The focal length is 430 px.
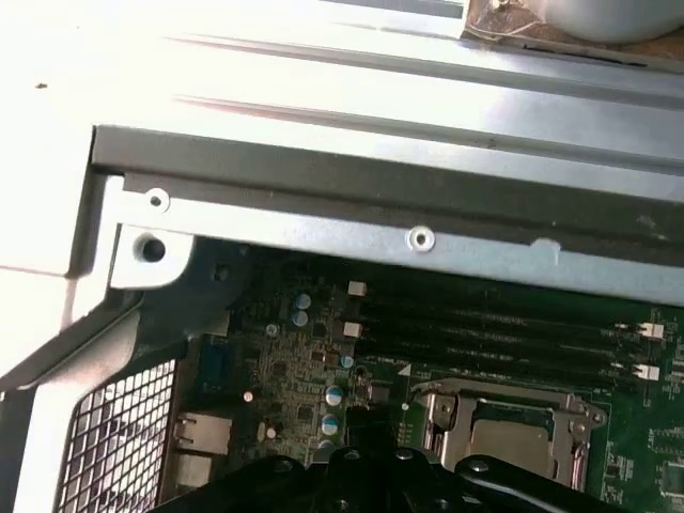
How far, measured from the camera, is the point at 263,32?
0.26 metres

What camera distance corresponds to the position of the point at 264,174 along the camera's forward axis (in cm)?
7.8

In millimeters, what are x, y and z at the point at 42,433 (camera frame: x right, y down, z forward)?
(-66, 38, 93)

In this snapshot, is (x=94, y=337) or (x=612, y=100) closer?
(x=94, y=337)

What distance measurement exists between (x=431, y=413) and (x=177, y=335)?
0.14 meters

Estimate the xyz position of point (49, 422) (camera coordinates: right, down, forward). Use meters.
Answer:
(-0.064, 0.036, 0.093)

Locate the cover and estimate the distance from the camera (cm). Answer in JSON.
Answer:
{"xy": [440, 412], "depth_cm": 21.5}

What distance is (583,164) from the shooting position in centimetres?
25.2

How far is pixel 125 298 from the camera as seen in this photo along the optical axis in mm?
90

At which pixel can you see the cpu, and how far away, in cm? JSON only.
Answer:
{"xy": [511, 440], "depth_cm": 21.2}

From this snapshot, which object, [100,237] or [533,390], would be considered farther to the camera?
[533,390]

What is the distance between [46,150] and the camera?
79 millimetres

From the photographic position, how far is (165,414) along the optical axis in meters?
0.18

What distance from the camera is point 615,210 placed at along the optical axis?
0.250ft

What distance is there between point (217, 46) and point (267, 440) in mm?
233

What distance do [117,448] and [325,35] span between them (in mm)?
242

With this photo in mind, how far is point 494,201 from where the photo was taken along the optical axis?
7.7cm

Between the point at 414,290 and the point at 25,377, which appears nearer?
the point at 25,377

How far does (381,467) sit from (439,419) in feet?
0.39
